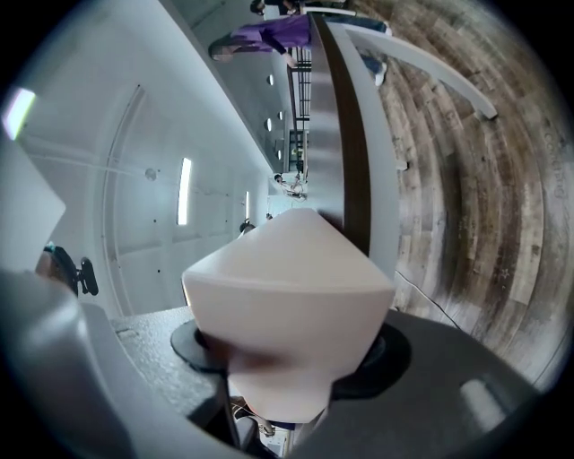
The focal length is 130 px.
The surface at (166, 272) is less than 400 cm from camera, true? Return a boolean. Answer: True
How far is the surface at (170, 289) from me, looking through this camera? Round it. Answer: 244 cm.
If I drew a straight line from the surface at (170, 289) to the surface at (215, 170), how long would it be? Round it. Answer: 370 cm.
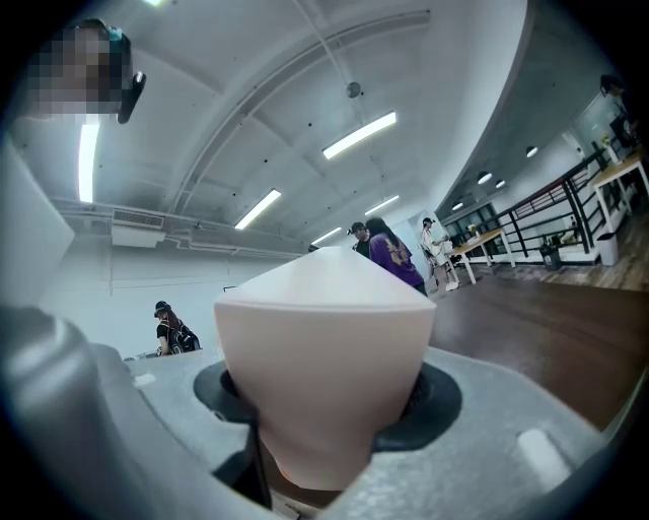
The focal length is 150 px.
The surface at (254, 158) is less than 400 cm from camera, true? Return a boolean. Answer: True
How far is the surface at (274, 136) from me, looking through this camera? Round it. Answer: 205 cm.
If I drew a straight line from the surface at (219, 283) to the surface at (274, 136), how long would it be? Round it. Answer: 334 cm.
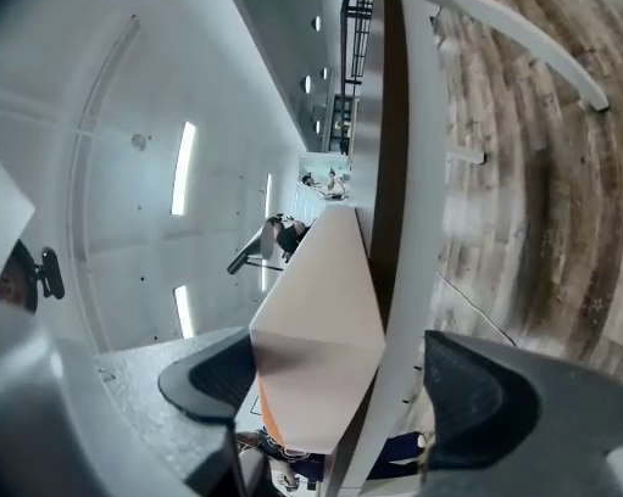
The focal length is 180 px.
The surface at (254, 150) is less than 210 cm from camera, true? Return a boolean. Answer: False
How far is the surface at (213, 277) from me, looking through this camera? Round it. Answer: 433 cm.
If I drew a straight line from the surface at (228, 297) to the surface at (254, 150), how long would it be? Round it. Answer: 436 cm.
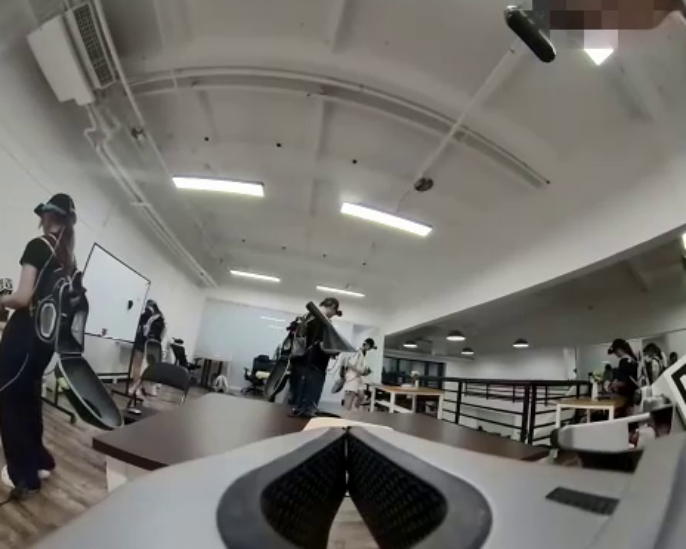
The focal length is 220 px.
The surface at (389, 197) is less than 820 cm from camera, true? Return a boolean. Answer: True
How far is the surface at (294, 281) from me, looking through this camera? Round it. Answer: 628 cm.
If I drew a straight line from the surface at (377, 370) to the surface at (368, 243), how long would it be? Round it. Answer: 339 cm.
